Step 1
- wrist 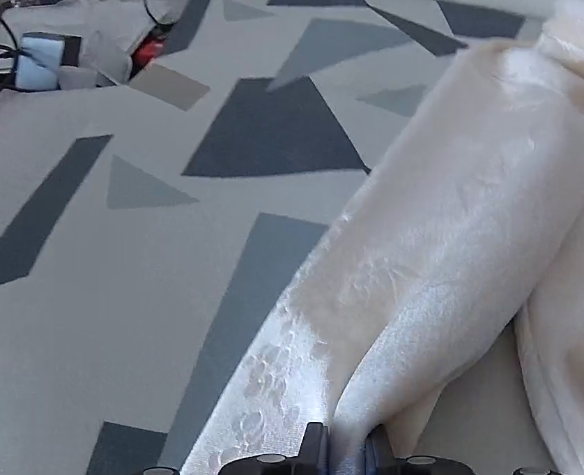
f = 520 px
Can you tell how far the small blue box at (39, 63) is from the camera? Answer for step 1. Looks like 0.424 meters.
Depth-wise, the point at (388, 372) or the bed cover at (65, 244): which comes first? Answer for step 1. The point at (388, 372), I think.
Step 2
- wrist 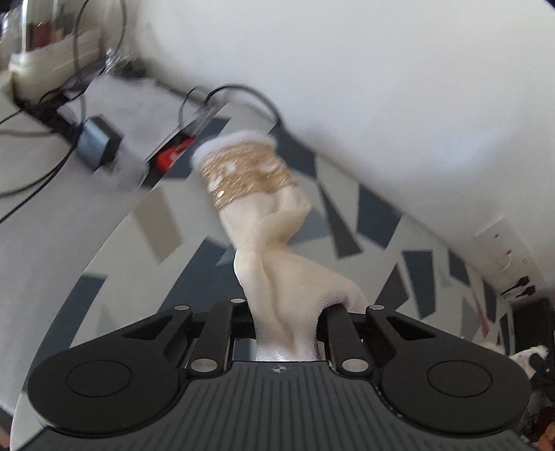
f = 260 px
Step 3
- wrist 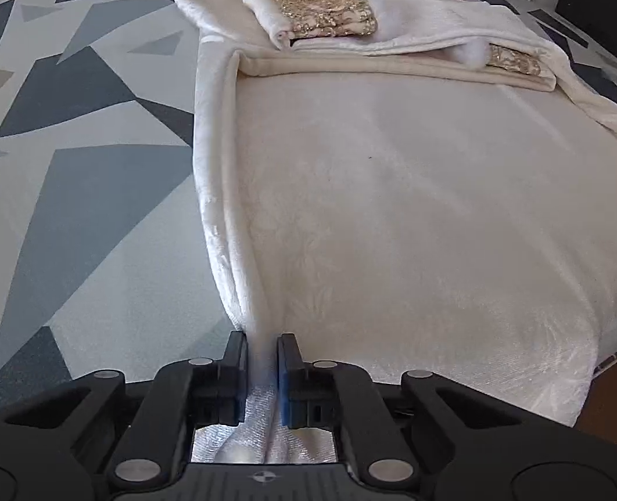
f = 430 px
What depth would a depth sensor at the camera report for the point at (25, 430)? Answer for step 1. That's 0.184 meters.
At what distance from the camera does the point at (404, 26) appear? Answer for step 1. It's about 0.483 meters away.
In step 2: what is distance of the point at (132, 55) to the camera I'd estimate 0.325 meters.
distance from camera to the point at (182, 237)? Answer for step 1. The point at (182, 237) sits about 0.271 meters away.
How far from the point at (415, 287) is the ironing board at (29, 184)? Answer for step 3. Approximately 0.225 meters.
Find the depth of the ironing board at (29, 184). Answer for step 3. 0.219 meters, roughly.
